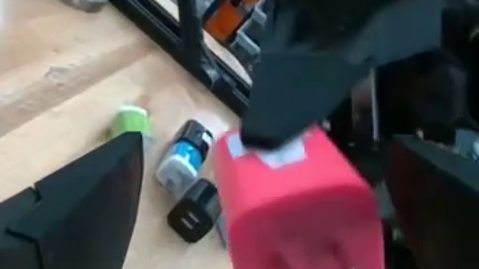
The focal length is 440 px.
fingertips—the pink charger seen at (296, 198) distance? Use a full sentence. The separation between the fingertips and the pink charger seen at (296, 198) measures 0.018 m.
